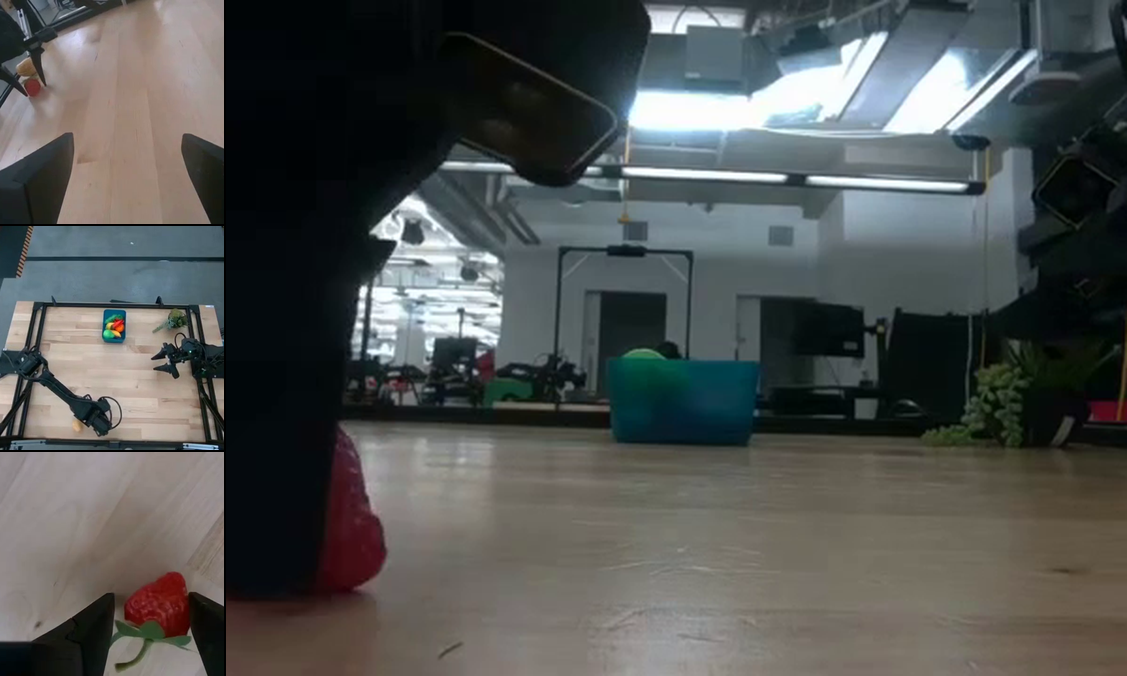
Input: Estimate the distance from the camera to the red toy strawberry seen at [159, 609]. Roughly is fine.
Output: Close to 9 centimeters.
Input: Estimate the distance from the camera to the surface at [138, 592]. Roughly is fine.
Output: Close to 9 centimeters.
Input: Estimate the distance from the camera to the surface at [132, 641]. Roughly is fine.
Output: Close to 11 centimeters.
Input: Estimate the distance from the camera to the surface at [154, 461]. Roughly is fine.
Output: Close to 9 centimeters.
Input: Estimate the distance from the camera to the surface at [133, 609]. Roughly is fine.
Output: Close to 9 centimeters.
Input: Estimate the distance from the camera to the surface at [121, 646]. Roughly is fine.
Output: Close to 11 centimeters.
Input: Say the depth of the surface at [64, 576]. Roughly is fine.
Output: Around 10 centimeters.
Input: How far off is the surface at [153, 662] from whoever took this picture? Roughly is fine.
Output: I'd say 11 centimeters.
